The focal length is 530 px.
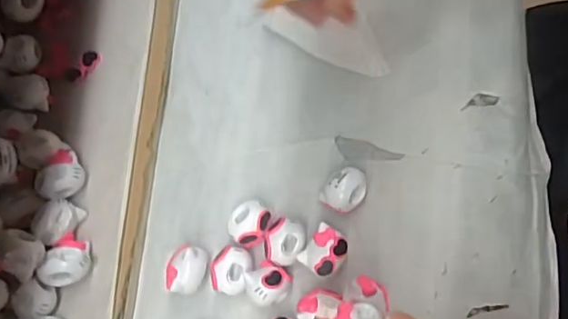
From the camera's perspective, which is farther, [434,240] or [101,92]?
[101,92]

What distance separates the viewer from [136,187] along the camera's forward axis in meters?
0.32

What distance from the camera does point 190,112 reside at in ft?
1.08

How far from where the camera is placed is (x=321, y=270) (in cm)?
28.5

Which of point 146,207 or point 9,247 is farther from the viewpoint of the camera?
point 146,207

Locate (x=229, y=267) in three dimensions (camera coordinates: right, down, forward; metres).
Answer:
(-0.028, 0.058, 0.292)

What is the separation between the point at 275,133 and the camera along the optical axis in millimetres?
319

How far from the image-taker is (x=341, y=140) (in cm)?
31.2

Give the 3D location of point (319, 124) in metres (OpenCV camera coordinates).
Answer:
(0.021, -0.021, 0.316)

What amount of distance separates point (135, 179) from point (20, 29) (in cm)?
11.6

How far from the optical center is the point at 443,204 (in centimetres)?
29.6

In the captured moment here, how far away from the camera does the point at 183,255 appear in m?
0.30

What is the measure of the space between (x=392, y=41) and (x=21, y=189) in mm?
227

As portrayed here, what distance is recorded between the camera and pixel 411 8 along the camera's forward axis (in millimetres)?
313

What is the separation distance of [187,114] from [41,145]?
8.0cm

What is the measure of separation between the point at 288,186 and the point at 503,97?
137 millimetres

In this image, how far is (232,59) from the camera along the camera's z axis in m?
0.33

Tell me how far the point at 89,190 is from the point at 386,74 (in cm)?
18.5

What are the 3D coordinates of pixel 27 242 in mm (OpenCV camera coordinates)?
(-130, 42, 289)

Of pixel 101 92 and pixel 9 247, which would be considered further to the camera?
pixel 101 92

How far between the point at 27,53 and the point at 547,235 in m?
0.32
